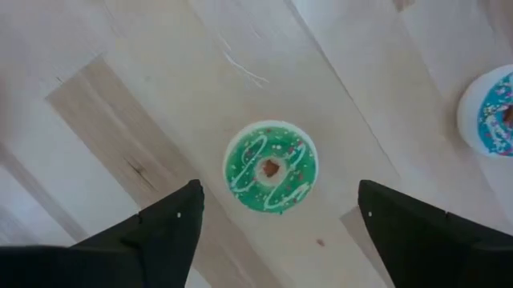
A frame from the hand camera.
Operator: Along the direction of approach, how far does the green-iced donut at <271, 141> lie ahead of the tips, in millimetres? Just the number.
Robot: 19
